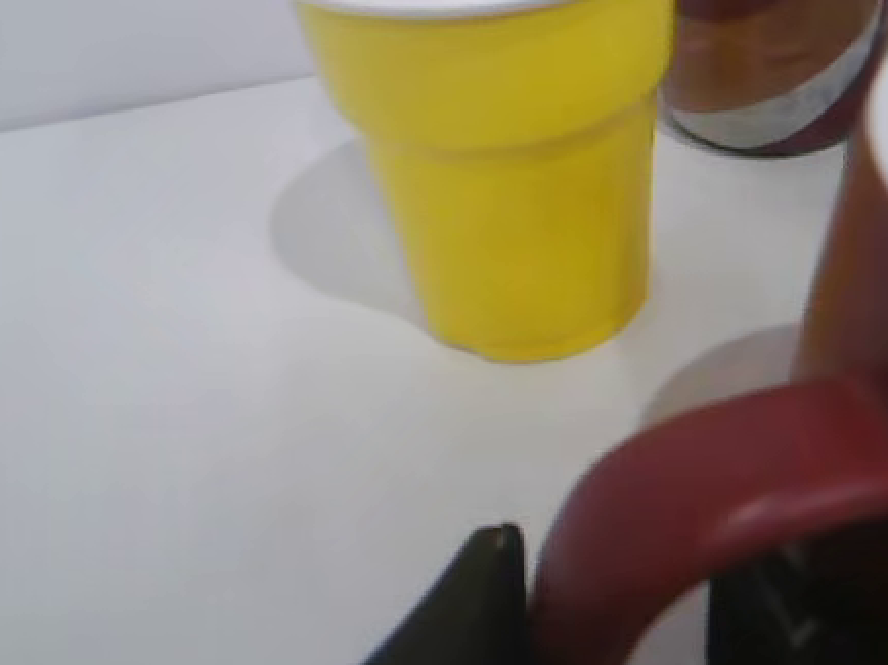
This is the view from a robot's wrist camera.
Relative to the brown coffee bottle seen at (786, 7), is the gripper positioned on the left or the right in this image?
left
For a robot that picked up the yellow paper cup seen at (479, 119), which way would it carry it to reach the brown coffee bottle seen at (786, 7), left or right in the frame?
right
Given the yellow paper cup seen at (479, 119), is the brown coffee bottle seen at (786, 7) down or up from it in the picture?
up
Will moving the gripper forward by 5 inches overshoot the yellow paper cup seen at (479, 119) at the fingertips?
yes
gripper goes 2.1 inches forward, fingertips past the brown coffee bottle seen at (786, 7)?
no
